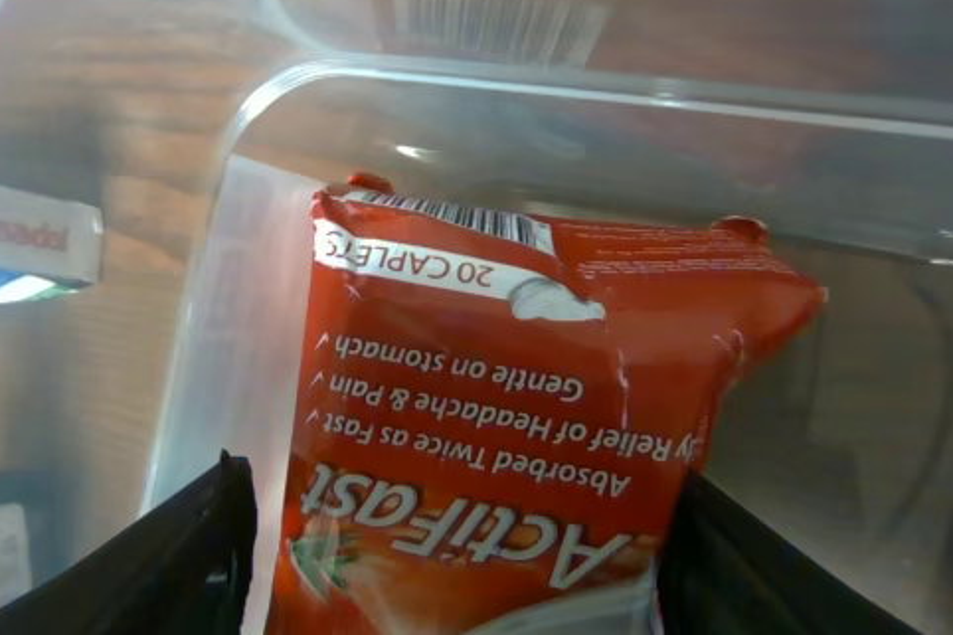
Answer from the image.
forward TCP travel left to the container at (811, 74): 0.053 m
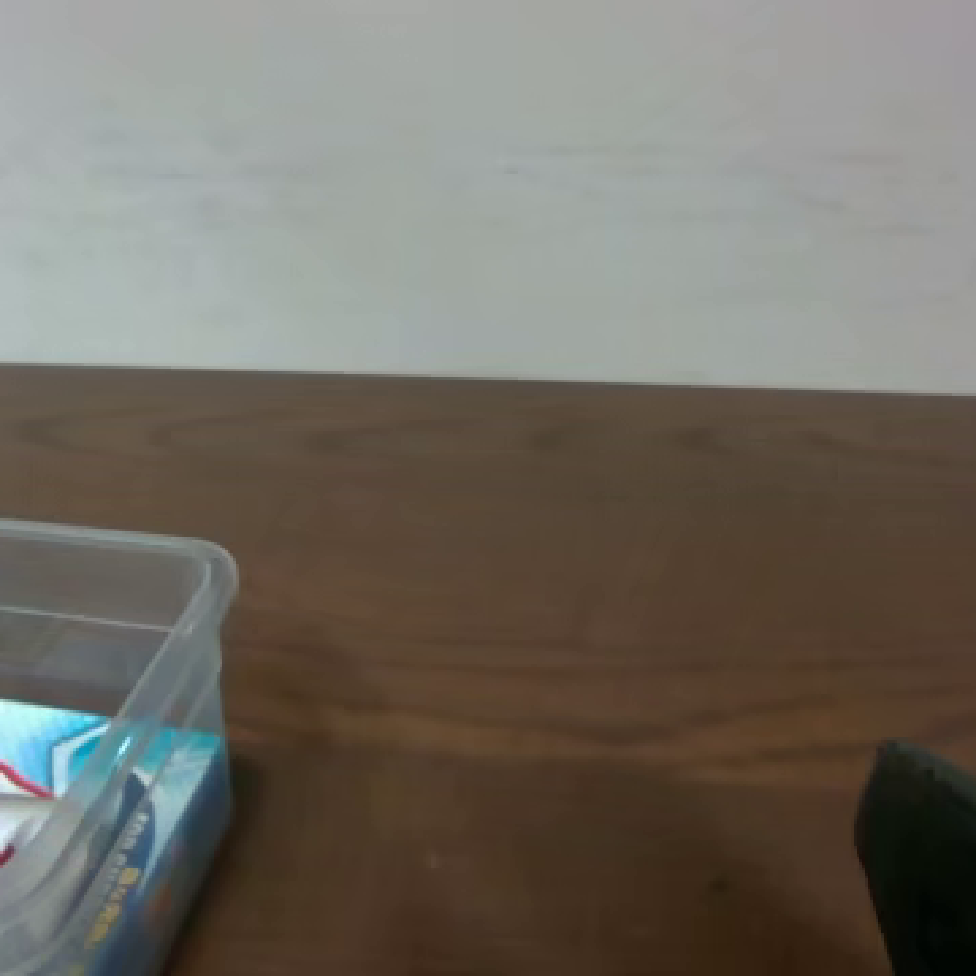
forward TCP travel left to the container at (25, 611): 0.182 m
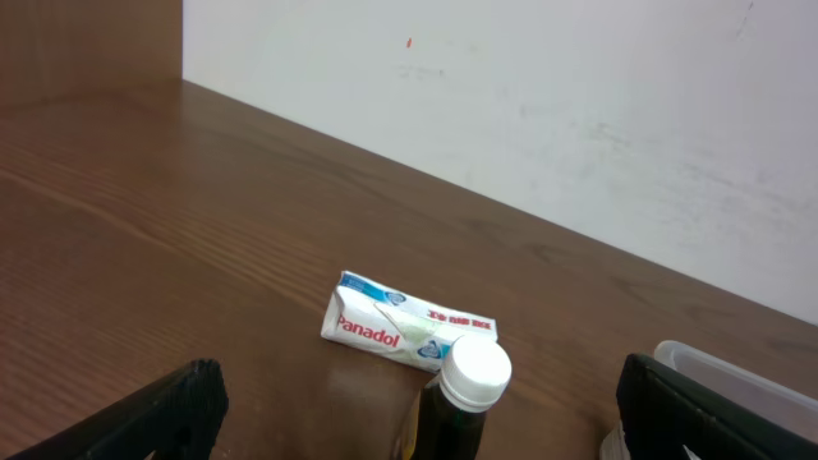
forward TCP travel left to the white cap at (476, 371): 0.067 m
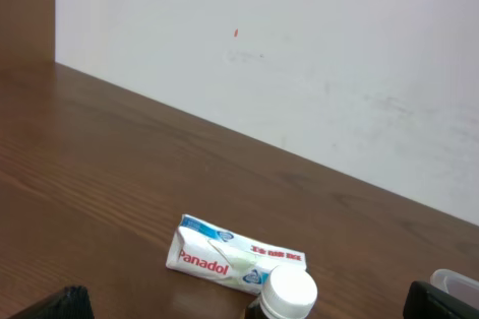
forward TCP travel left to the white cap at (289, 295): 0.066 m
